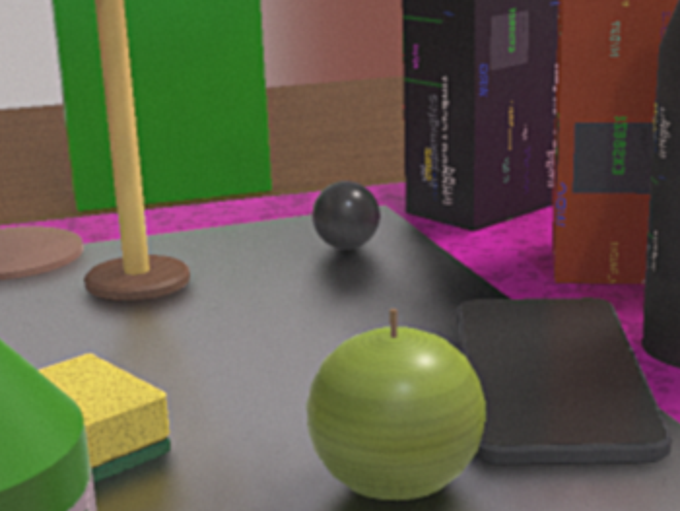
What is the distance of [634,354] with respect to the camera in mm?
534

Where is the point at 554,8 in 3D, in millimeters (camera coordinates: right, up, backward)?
(130, 149, -737)

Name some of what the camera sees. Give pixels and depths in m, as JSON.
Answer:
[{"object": "phone", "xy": [560, 383], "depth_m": 0.506}]

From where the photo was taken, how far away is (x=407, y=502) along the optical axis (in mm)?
435

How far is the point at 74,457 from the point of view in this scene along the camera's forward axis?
28.0cm

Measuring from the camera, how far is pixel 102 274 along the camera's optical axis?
2.161ft

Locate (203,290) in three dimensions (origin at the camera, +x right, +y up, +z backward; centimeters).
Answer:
(-7.3, -1.9, -65.3)

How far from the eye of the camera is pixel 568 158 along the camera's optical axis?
621 mm

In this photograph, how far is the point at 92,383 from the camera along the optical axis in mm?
480

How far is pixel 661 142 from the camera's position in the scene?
0.519 m

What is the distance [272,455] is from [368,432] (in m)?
0.077

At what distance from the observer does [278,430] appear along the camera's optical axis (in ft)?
1.620
